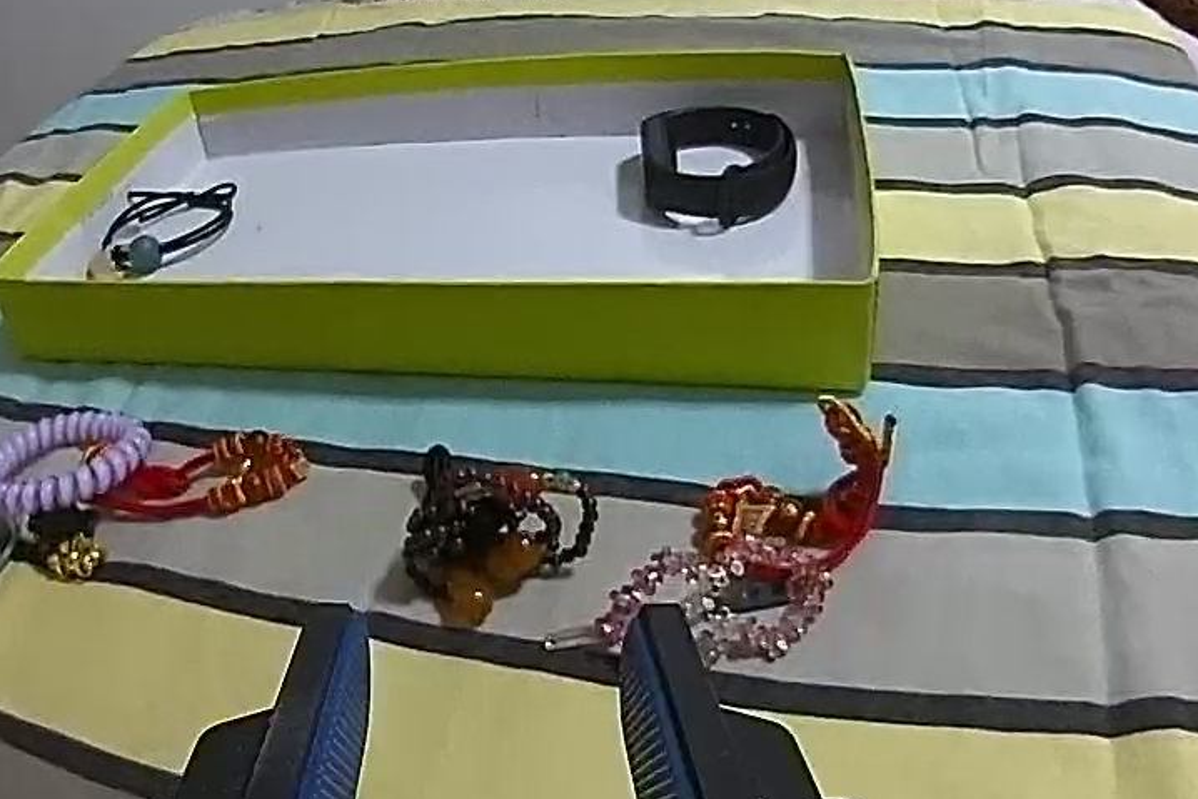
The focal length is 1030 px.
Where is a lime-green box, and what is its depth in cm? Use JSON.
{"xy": [424, 219], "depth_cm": 36.1}
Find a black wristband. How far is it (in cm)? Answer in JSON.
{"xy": [748, 189], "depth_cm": 31.4}
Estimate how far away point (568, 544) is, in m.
0.235
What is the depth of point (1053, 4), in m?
0.433
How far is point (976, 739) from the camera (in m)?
0.175
